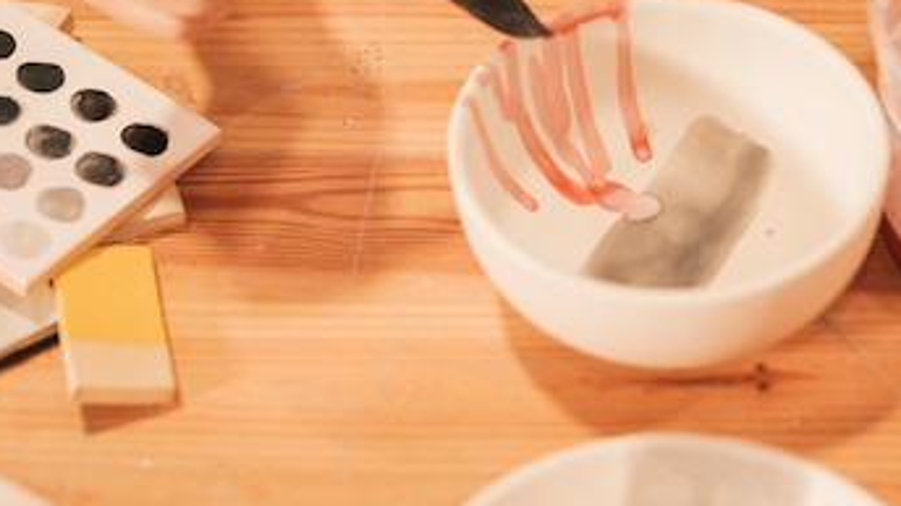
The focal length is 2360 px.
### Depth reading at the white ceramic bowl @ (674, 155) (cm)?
80.6 cm

